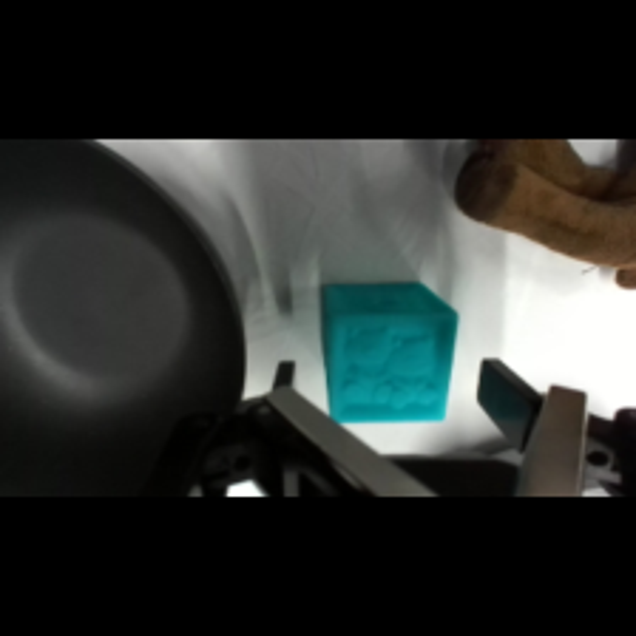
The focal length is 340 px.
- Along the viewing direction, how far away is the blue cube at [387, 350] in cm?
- 15.1cm
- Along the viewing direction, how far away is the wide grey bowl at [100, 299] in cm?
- 18.6cm
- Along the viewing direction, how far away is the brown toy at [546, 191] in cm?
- 14.5cm
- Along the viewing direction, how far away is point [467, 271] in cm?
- 18.8cm
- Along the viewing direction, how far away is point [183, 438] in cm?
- 9.6cm
